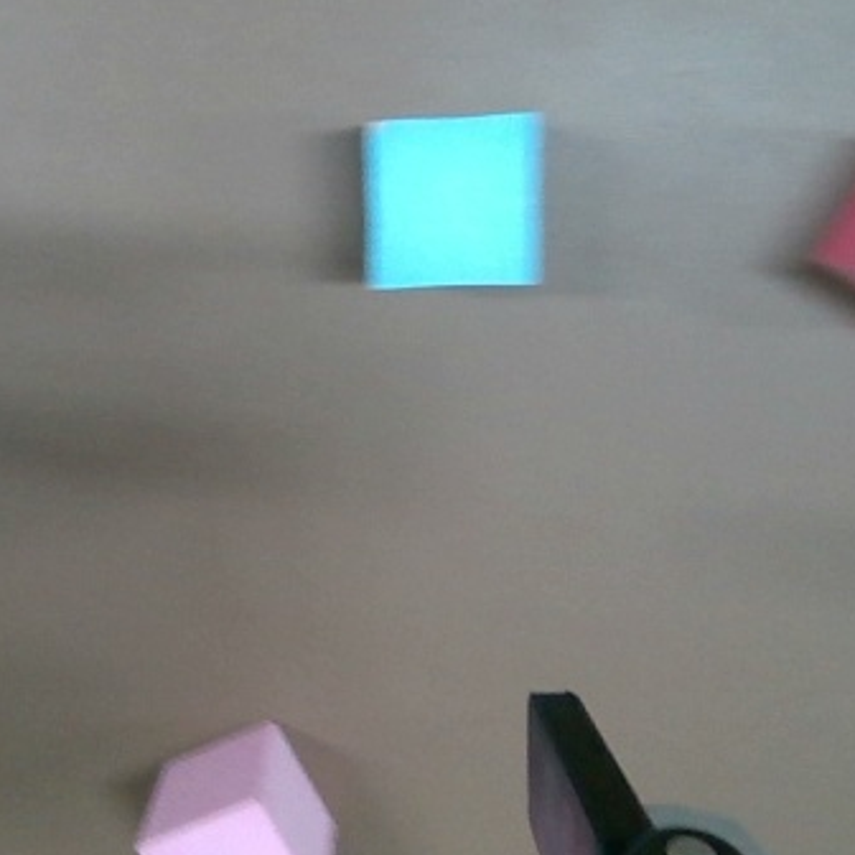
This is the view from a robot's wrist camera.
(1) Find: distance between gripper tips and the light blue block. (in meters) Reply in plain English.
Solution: I'd put it at 0.226 meters.
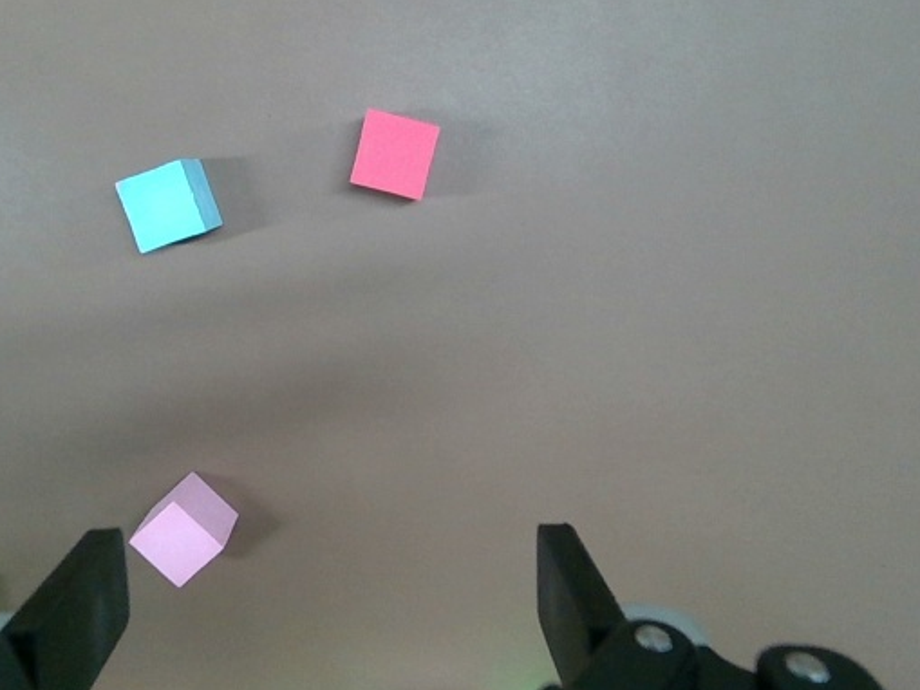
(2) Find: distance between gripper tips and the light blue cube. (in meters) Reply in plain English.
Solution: I'd put it at 0.447 meters.
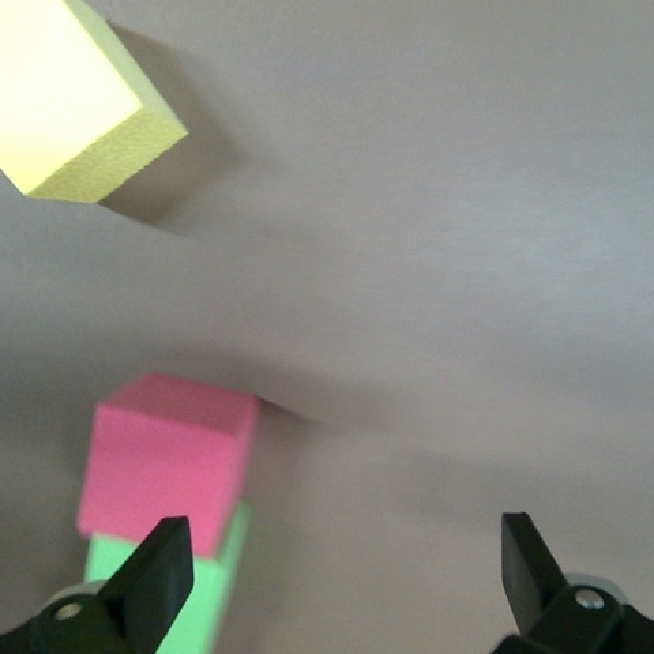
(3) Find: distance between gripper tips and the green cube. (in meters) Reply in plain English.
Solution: I'd put it at 0.125 meters.
